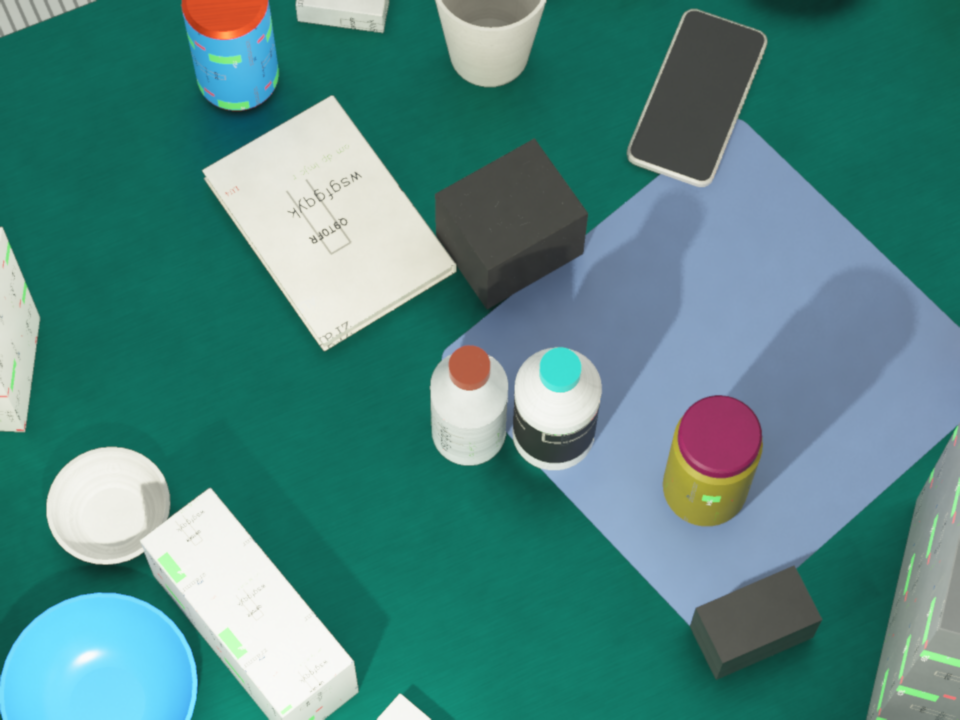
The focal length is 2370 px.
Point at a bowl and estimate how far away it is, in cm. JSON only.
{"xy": [107, 504], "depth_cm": 177.8}
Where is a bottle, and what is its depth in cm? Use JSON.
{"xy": [556, 408], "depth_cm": 170.2}
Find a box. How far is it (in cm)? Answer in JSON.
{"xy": [249, 613], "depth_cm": 166.1}
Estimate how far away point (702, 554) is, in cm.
177.1
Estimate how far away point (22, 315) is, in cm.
177.3
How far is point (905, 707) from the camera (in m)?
1.612
